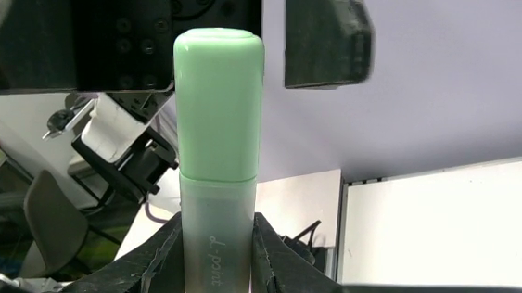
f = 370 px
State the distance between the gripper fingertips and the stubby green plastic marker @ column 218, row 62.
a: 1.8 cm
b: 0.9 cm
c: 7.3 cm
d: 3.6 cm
c
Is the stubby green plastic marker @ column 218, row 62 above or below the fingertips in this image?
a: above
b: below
a
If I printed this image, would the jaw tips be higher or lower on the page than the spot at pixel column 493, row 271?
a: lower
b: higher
b
